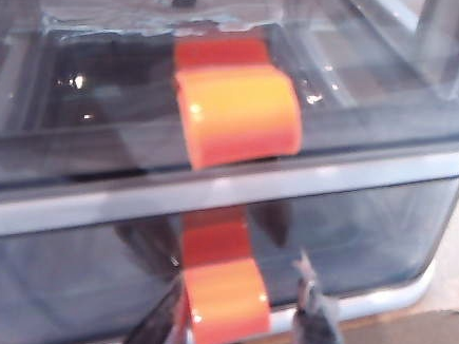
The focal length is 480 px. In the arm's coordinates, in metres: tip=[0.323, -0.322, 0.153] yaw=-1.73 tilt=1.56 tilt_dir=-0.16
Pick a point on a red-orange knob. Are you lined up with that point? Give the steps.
Red-orange knob: at (223, 300)
Where the gripper would land if it went straight down: (242, 297)
Error right in the image ≈ -0.003 m
Error up in the image ≈ 0.001 m
Image right, in the arm's axes = (cos(yaw), sin(yaw)) = (cos(-1.73), sin(-1.73)) = (-0.159, -0.987)
Image up, in the arm's axes = (-sin(yaw), cos(yaw)) = (0.987, -0.159)
Move = error right · image right + error up · image up = -0.003 · (-0.159, -0.987) + 0.001 · (0.987, -0.159) = (0.001, 0.003) m
Goal = tip + move = (0.323, -0.322) + (0.001, 0.003) = (0.324, -0.319) m
Length of the move = √(0.001² + 0.003²) = 0.003 m
Lined up (within 0.02 m)? 0.003 < 0.02, so yes
